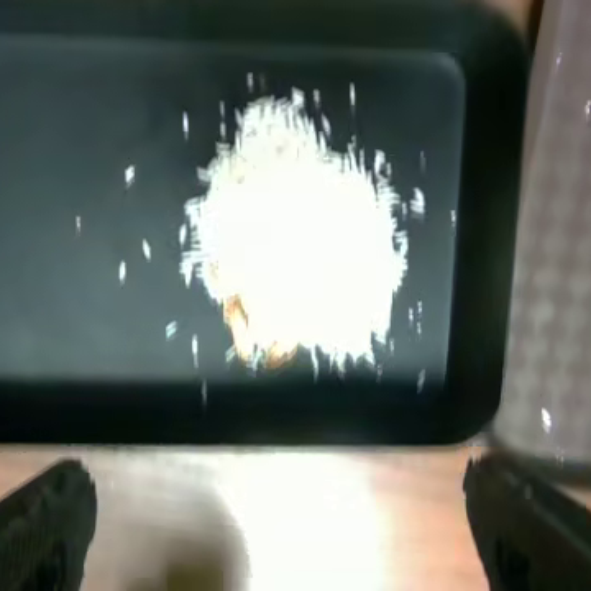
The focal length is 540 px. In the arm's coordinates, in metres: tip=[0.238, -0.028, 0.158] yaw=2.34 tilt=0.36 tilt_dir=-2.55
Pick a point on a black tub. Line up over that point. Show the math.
Black tub: at (25, 156)
Spot straight below the gripper: (250, 330)
Error right in the picture: about -0.104 m
Error up in the picture: about 0.081 m
Picture right, in the arm's axes = (cos(yaw), sin(yaw)) = (cos(2.34), sin(2.34)) = (-0.696, 0.718)
Picture up, in the arm's axes = (-sin(yaw), cos(yaw)) = (-0.718, -0.696)
Move = error right * picture right + error up * picture up = -0.104 * (-0.696, 0.718) + 0.081 * (-0.718, -0.696) = (0.014, -0.131) m
New position = tip + move = (0.238, -0.028) + (0.014, -0.131) = (0.252, -0.159) m
Length of the move = sqrt(0.014^2 + (-0.131)^2) = 0.132 m
Lined up before moving (within 0.02 m)? 0.132 >= 0.02, so no
